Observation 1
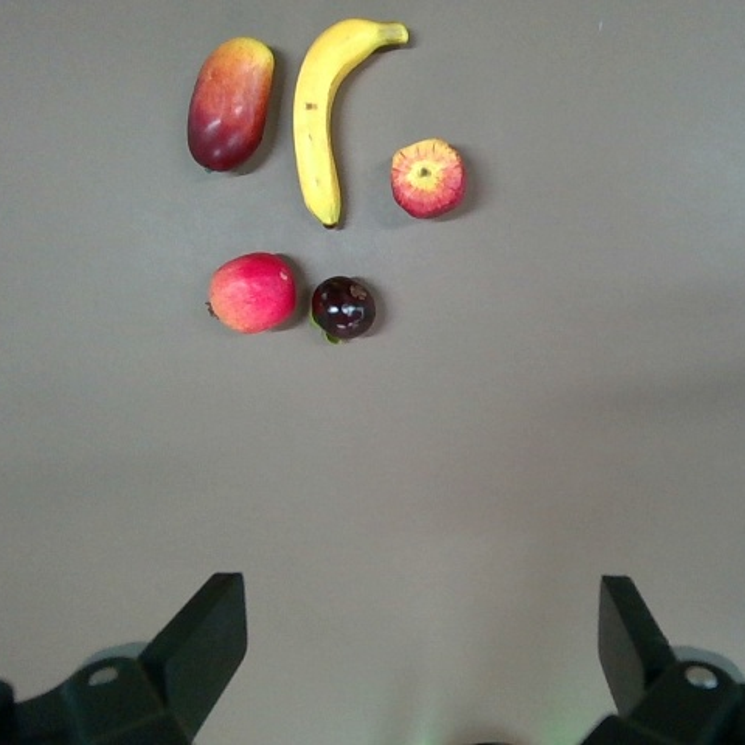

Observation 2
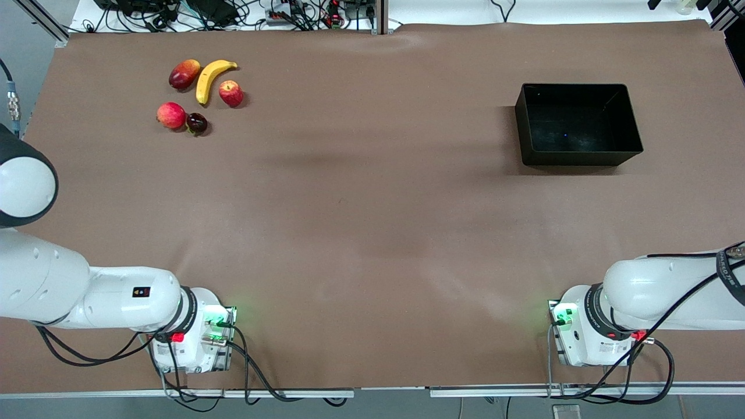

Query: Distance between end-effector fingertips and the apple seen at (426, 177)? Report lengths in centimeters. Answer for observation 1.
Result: 43.1
